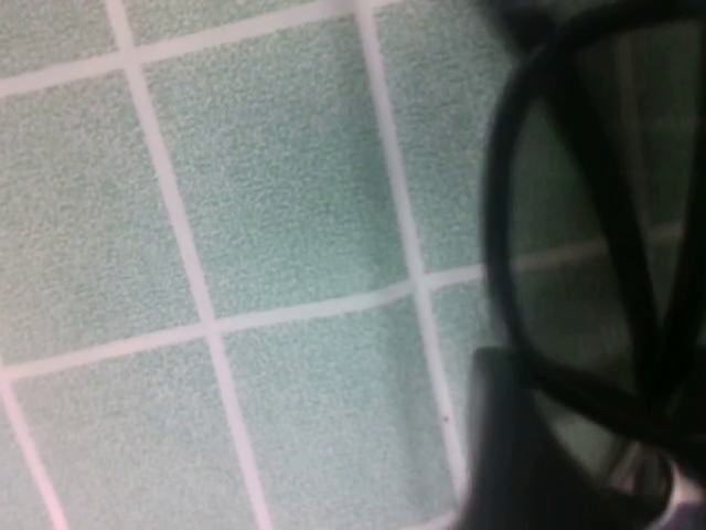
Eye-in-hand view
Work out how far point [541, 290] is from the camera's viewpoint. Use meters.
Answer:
approx. 0.119 meters
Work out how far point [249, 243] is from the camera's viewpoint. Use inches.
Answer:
approx. 4.6 inches
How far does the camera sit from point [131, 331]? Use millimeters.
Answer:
approx. 121 millimeters
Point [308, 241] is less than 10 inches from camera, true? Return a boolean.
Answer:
true
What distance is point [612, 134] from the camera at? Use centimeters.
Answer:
approx. 11.2 centimeters
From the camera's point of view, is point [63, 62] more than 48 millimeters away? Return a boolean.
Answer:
true
